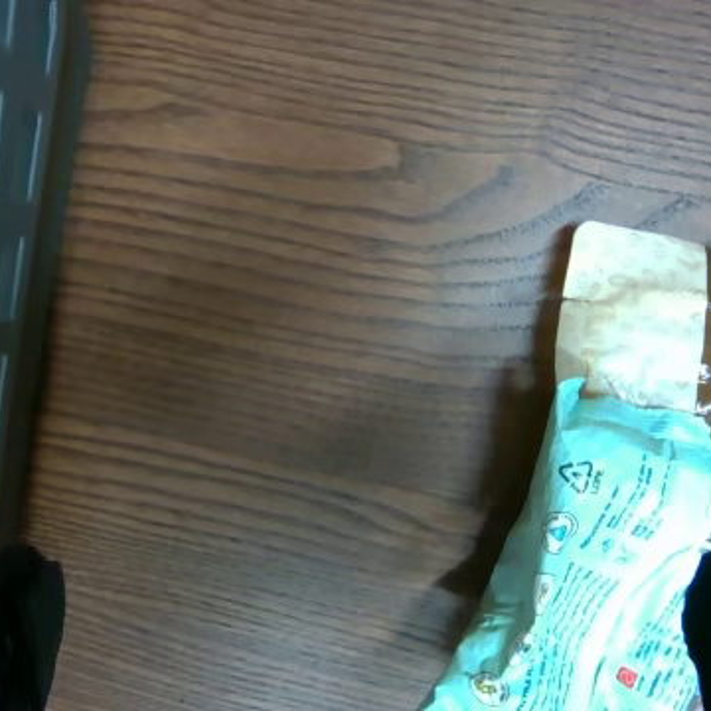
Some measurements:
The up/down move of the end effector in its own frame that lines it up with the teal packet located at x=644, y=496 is 4.2 cm down.
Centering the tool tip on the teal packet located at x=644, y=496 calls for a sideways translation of 8.1 cm right.
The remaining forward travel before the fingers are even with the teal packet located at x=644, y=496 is 7.4 cm.
